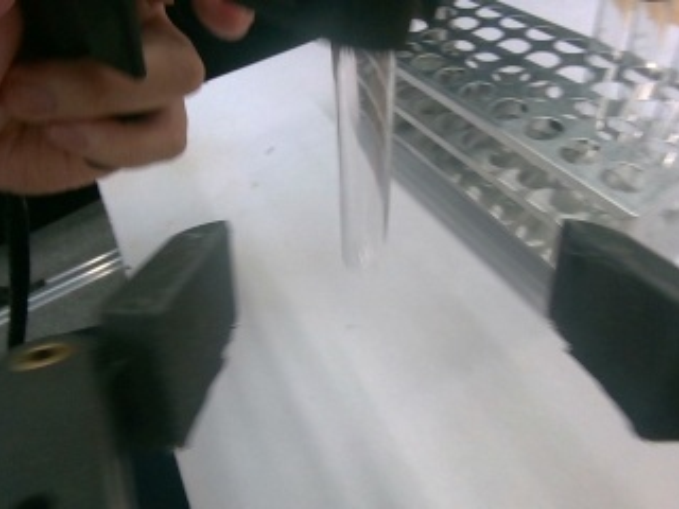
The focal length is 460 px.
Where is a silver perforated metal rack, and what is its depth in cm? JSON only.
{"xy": [559, 132], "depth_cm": 21.8}
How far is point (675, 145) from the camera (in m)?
0.20
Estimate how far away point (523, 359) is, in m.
0.23
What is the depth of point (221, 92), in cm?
44.0
